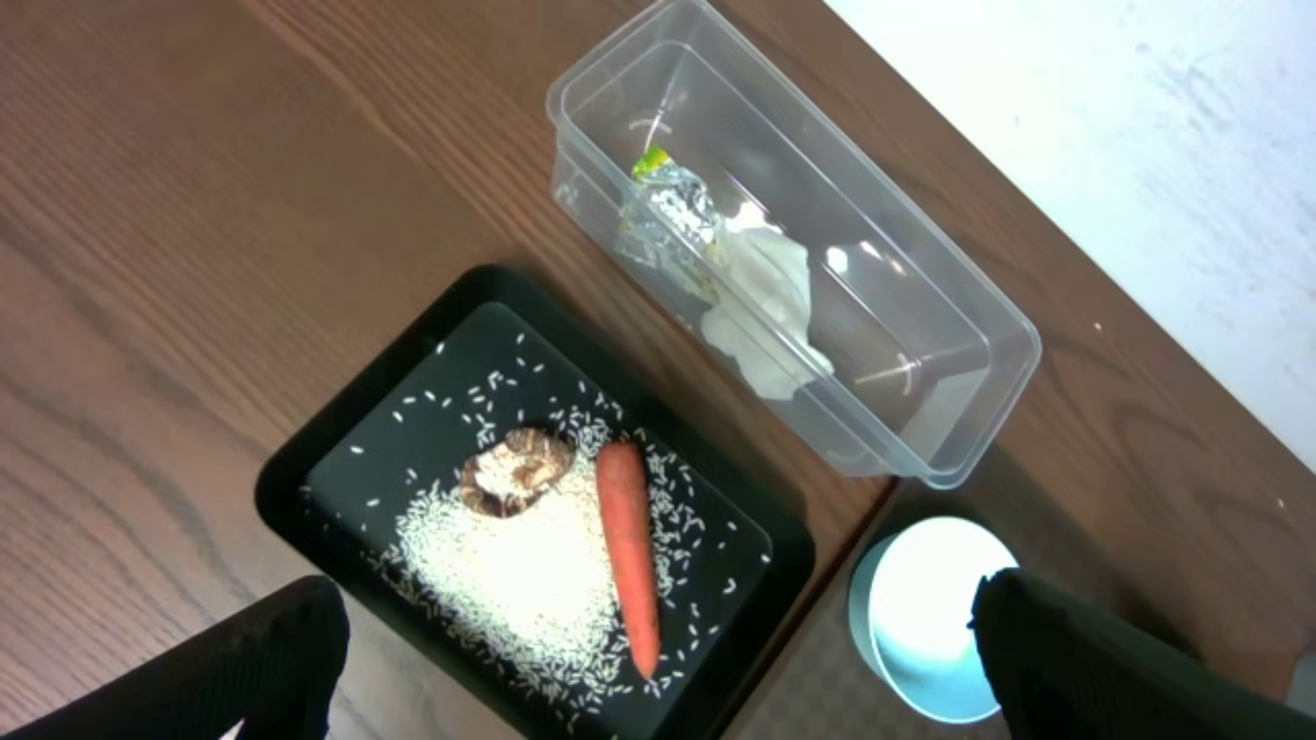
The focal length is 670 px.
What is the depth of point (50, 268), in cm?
36.1
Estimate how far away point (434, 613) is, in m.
0.371
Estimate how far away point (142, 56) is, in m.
0.399
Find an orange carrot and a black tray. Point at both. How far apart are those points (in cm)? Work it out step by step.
Orange carrot: pixel (624, 494), depth ≈ 38.8 cm
Black tray: pixel (358, 459), depth ≈ 37.7 cm
Gap in the image plane ≈ 15.1 cm
Depth gap = 38.8 - 37.7 = 1.1 cm
Total distance = √(gap in the image plane² + depth gap²) = √(15.1² + 1.1²) = 15.1 cm
